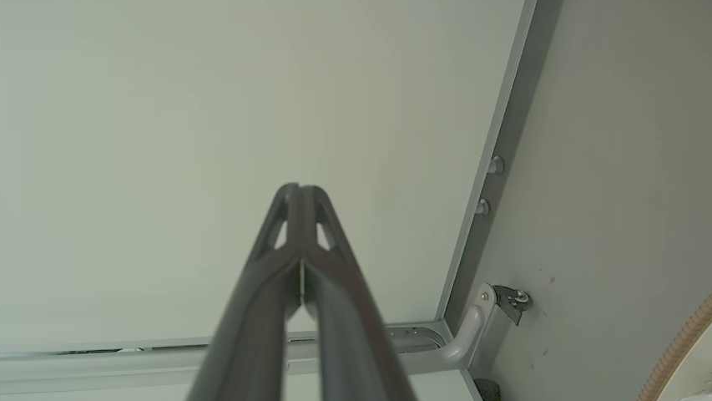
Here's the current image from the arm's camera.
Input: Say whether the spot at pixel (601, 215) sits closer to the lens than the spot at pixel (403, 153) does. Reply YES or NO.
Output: YES
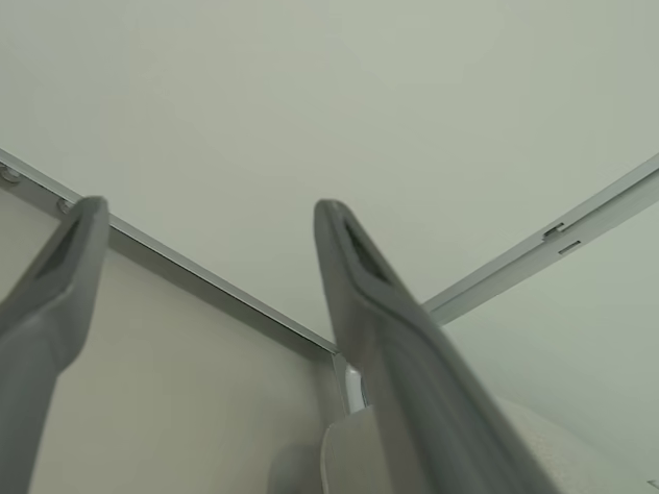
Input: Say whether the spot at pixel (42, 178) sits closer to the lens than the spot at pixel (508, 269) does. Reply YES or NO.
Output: YES
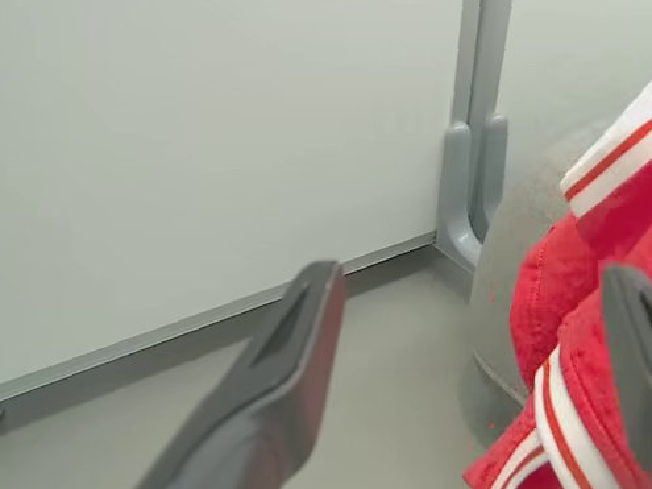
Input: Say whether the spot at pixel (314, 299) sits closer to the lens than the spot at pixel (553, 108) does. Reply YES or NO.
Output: YES
